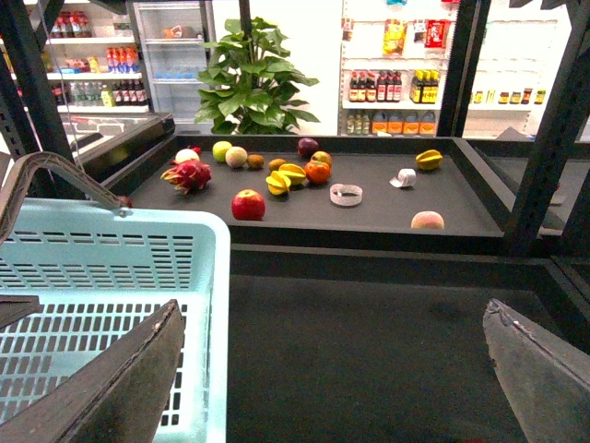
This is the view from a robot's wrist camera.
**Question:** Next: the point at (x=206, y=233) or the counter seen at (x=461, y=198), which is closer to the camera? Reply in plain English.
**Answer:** It's the point at (x=206, y=233).

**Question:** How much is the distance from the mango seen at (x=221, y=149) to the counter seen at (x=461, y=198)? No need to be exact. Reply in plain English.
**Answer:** Estimated: 84 cm.

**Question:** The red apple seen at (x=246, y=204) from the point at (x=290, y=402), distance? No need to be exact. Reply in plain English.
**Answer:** The distance is about 55 cm.

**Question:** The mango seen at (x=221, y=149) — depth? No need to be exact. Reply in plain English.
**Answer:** It's about 136 cm away.

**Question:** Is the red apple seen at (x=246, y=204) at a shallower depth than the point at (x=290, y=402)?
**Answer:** No.

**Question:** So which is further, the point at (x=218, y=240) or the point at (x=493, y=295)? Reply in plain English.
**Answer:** Looks like the point at (x=493, y=295).

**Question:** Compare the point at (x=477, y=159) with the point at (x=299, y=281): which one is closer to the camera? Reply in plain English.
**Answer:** The nearer one is the point at (x=299, y=281).

